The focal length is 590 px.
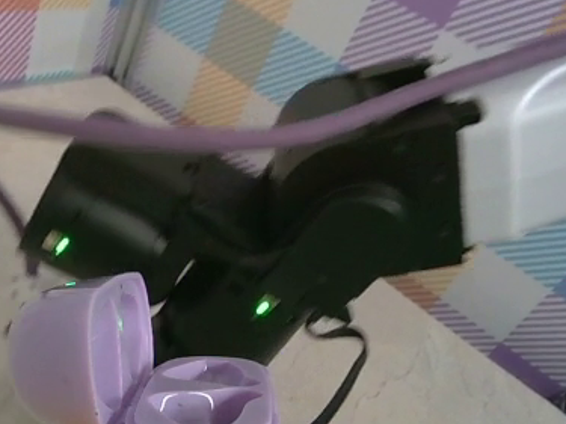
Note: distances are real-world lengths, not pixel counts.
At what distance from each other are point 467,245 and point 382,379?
1.228ft

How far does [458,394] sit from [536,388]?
199 mm

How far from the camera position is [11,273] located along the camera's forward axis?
1.482ft

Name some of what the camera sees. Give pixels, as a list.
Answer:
- trailing cable (103, 130)

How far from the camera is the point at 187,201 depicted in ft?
0.734

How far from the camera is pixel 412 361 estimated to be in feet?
1.996

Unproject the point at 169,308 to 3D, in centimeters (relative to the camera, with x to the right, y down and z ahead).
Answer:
(-5.0, 4.3, 25.9)

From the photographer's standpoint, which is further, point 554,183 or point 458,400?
point 458,400

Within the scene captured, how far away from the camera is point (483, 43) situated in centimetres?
68.1

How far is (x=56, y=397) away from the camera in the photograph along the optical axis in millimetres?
74

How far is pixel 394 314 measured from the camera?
0.665 metres

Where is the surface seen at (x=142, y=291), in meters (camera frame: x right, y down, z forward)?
(-0.024, 0.014, 0.100)

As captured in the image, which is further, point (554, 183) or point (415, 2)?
point (415, 2)

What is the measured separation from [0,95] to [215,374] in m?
0.678

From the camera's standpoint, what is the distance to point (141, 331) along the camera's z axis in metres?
0.095

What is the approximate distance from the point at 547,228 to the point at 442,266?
1.732ft

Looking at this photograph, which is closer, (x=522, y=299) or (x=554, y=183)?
(x=554, y=183)

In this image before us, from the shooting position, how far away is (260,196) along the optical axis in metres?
0.255
